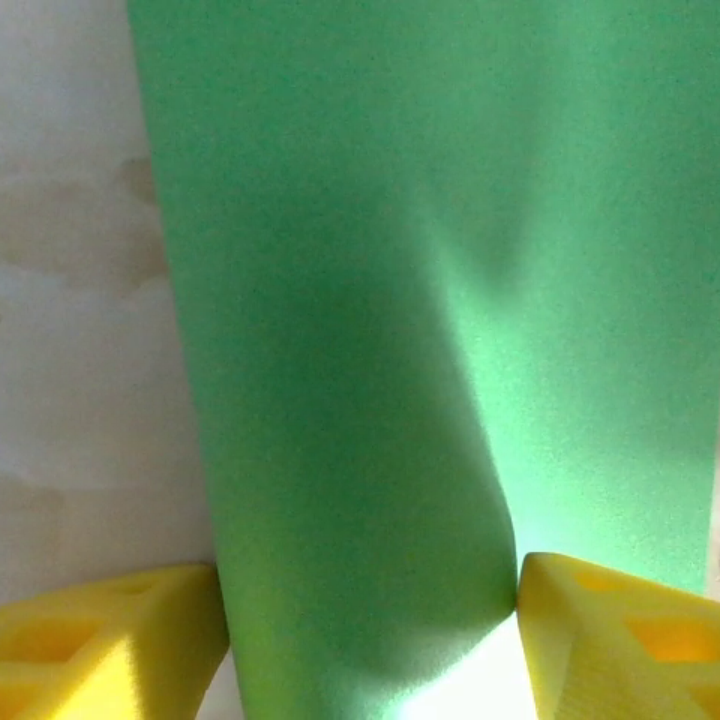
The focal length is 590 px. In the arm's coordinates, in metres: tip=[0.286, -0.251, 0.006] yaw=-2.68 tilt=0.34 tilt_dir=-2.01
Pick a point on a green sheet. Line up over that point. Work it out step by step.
Green sheet: pixel (449, 213)
Where the gripper would land: (362, 580)
Gap right in the picture ≈ 0.012 m
Gap up in the picture ≈ 0.057 m
Picture right, in the arm's axes = (cos(yaw), sin(yaw)) = (cos(-2.68), sin(-2.68)) = (-0.895, -0.445)
Picture up, in the arm's axes = (-sin(yaw), cos(yaw)) = (0.445, -0.895)
Move = gap right * picture right + gap up * picture up = 0.012 * (-0.895, -0.445) + 0.057 * (0.445, -0.895) = (0.015, -0.056) m
Goal = tip + move = (0.286, -0.251) + (0.015, -0.056) = (0.301, -0.307) m
Length of the move = sqrt(0.015^2 + (-0.056)^2) = 0.058 m
Lined up before moving (within 0.02 m)? 0.058 >= 0.02, so no
